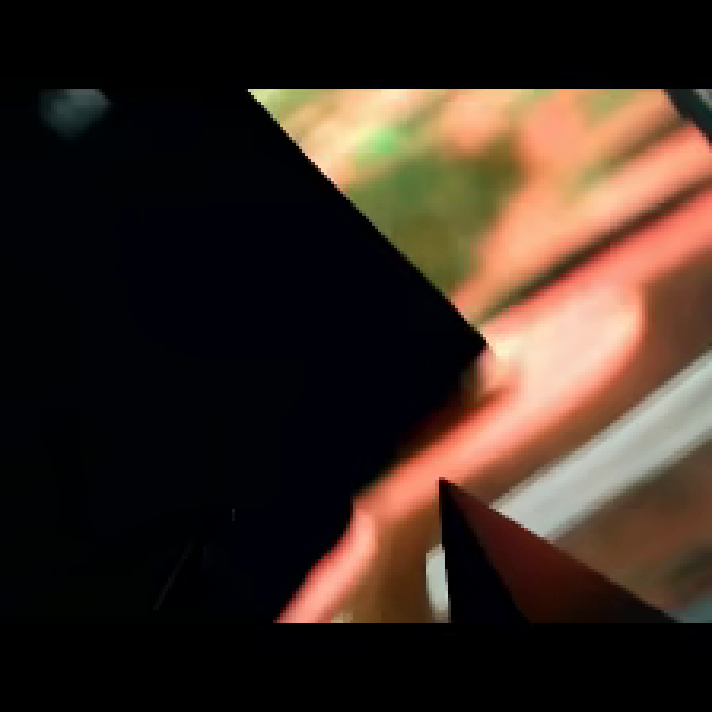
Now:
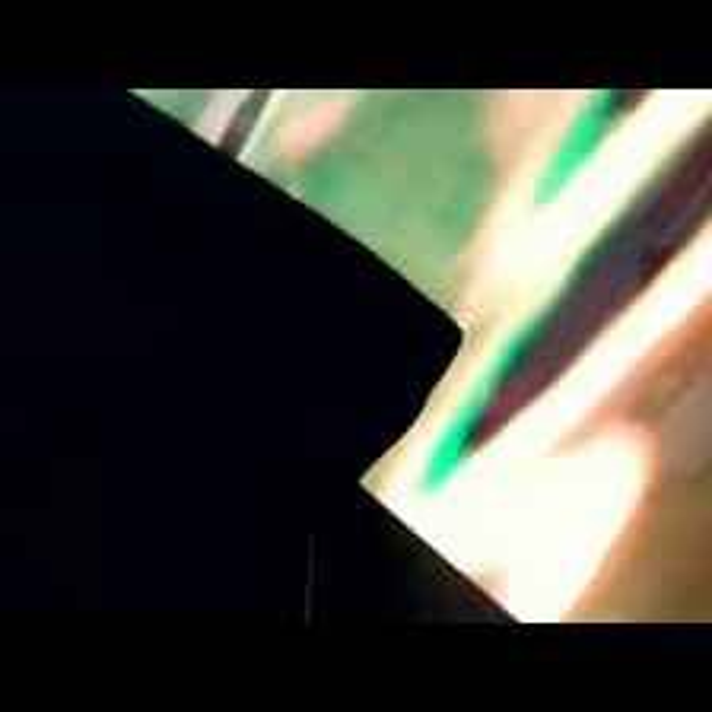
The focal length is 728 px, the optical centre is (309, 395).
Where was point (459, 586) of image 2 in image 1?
on the gripper
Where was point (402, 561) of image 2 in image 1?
on the gripper
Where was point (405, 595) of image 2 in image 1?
on the gripper
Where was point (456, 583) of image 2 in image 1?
on the gripper
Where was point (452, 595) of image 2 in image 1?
on the gripper
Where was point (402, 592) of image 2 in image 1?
on the gripper
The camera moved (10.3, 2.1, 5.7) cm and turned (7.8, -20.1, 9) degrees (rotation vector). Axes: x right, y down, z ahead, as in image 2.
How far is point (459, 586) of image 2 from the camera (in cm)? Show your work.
In image 1: it moves with the camera, so can't triangulate
Depth by eye ≈ 11.3 cm
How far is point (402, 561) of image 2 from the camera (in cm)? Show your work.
In image 1: it moves with the camera, so can't triangulate
Depth by eye ≈ 12.3 cm
